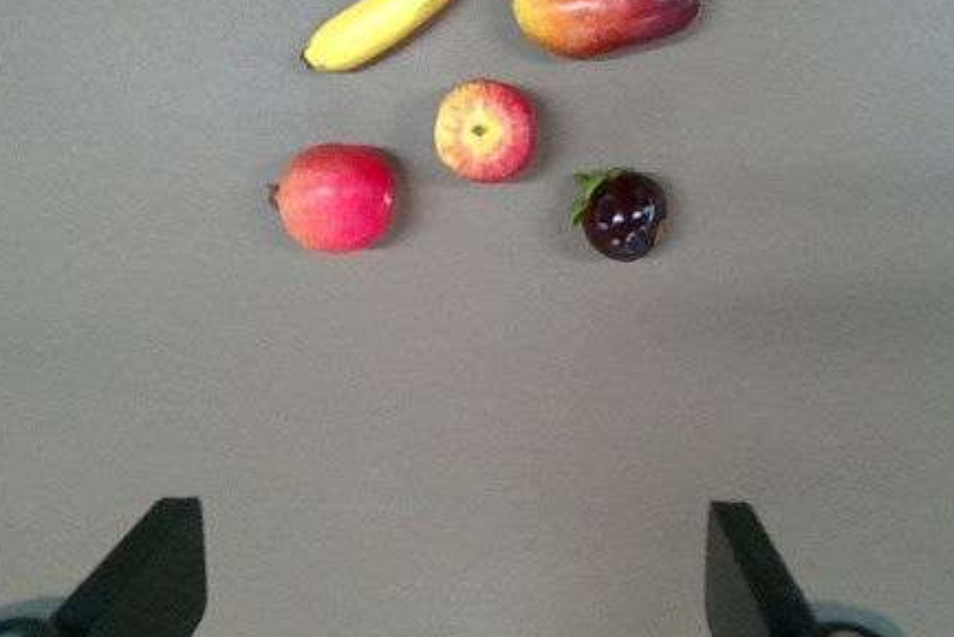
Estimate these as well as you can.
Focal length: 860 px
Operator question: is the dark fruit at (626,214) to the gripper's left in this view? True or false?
false

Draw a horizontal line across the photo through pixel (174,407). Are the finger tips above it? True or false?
False.

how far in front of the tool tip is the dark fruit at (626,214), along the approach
0.406 m or so.

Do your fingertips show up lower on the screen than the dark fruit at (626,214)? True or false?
True.

